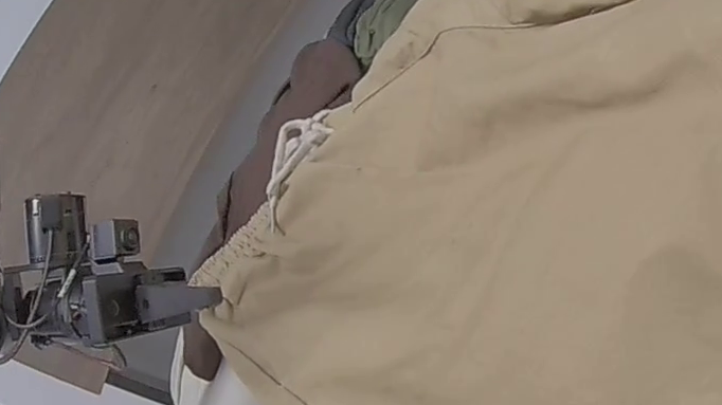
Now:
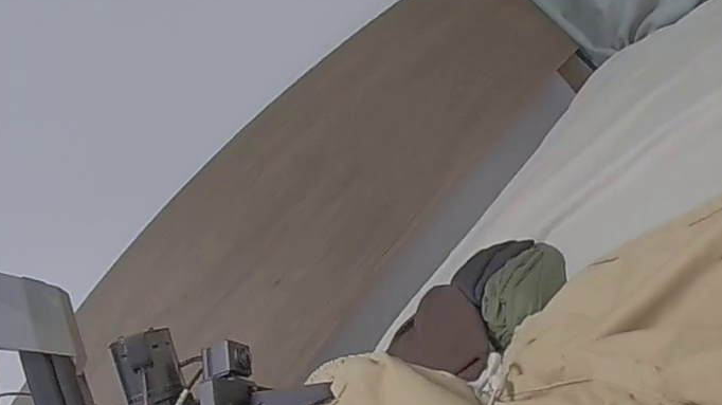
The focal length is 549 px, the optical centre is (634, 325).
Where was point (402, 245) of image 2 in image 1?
[282, 30]
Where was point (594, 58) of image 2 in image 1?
out of view
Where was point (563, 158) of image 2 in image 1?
out of view
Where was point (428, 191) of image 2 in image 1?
out of view
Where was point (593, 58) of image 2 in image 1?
out of view
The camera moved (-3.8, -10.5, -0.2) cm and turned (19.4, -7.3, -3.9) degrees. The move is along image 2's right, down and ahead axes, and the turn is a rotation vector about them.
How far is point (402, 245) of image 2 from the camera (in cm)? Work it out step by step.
Same point in image 1: (282, 30)
Lens distortion: too large to triangulate
Depth ≈ 106.7 cm
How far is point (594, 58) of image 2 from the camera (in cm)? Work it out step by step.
Same point in image 1: out of view, so can't triangulate
Depth ≈ 141.8 cm
